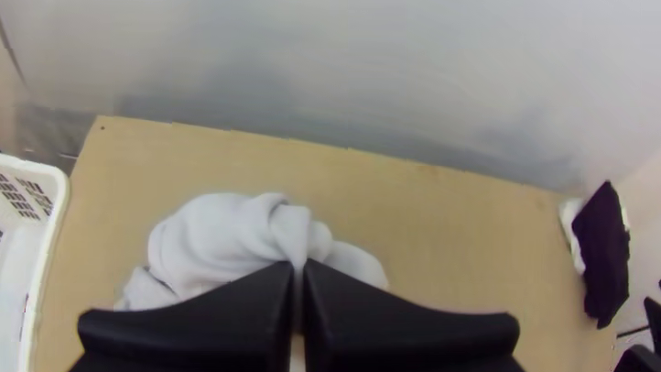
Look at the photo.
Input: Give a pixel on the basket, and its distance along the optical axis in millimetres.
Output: (x=48, y=235), 316 millimetres
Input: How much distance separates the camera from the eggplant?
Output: This photo doesn't show any eggplant.
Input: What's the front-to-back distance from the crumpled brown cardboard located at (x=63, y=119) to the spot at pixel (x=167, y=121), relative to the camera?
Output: No crumpled brown cardboard in view, so I can't say.
